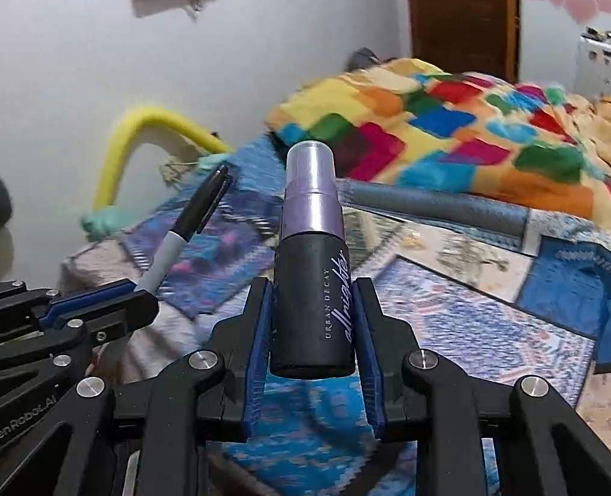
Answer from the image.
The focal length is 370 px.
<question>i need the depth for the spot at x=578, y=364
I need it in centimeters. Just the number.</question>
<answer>33.8</answer>
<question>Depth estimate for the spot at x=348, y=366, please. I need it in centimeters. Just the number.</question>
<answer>10.0</answer>
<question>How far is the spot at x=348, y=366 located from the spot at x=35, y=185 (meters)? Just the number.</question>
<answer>1.233</answer>
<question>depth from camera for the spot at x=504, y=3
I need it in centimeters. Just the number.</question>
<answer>188.8</answer>
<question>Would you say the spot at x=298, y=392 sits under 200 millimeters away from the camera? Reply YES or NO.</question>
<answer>NO</answer>
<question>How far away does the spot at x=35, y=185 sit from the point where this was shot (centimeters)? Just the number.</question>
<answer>94.3</answer>
